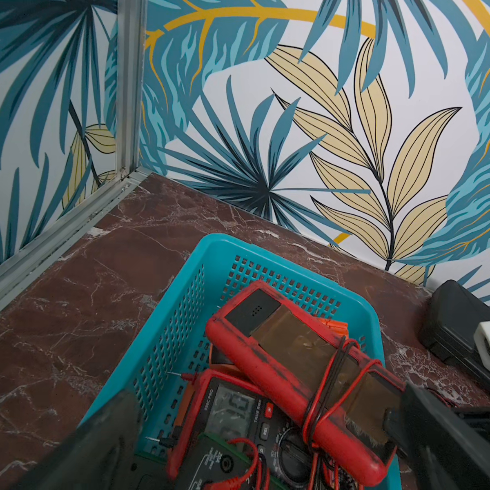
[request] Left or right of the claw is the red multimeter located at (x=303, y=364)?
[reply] right
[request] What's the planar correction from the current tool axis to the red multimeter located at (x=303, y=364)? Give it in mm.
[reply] right 30 millimeters, then down 114 millimeters
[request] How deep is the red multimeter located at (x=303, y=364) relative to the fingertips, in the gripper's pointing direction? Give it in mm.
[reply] around 112 millimeters
